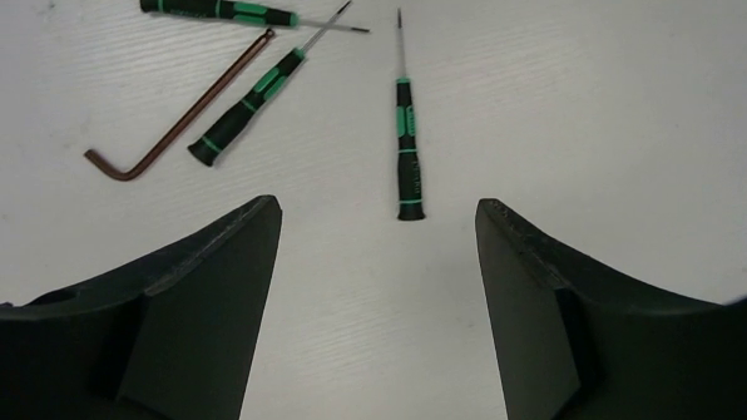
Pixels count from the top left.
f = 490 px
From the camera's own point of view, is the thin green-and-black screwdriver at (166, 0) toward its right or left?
left
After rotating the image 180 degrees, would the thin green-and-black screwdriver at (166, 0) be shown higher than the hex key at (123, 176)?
no
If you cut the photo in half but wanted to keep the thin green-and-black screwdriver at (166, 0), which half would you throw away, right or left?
right
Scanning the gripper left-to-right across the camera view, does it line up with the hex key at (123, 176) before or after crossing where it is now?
before
